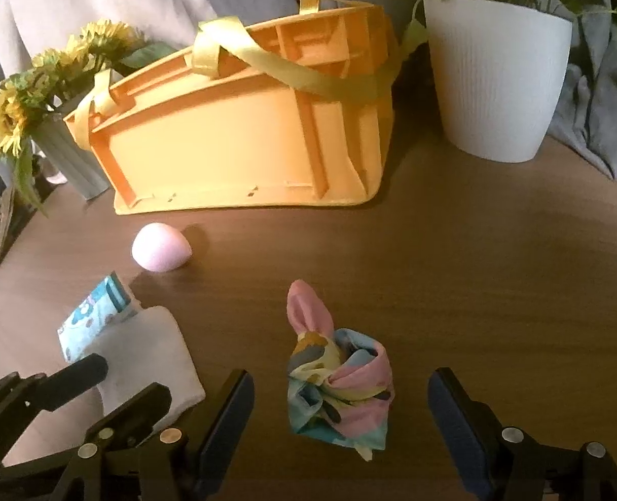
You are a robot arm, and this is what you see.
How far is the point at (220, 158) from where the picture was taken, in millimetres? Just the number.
237
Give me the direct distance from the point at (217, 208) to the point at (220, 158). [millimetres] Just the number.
54
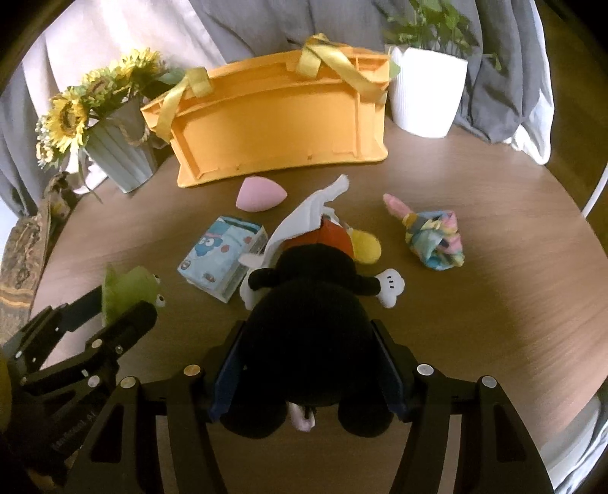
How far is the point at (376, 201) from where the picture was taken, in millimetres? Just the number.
235
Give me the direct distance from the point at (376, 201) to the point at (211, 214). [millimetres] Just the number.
187
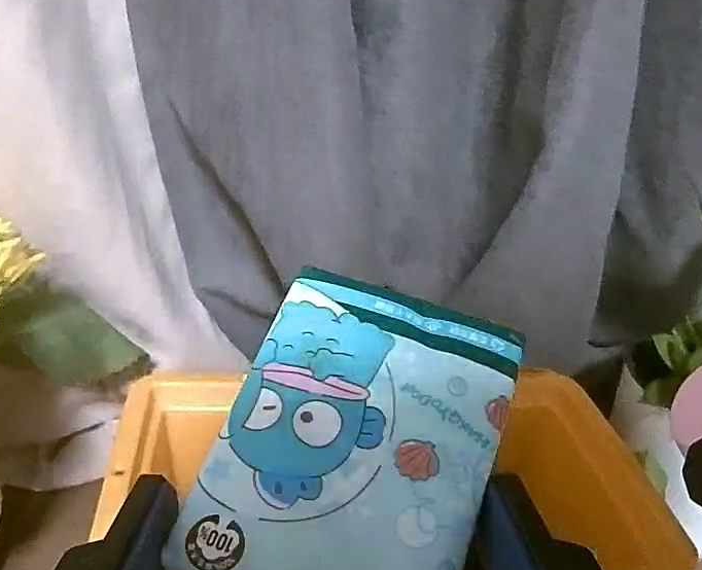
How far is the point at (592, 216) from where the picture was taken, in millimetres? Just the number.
404
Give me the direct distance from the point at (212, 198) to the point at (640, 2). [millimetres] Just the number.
326
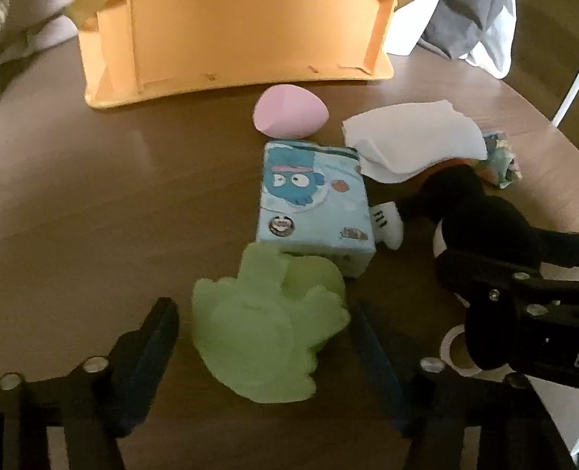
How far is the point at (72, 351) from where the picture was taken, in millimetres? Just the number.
106
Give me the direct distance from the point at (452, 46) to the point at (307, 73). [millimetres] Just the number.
384
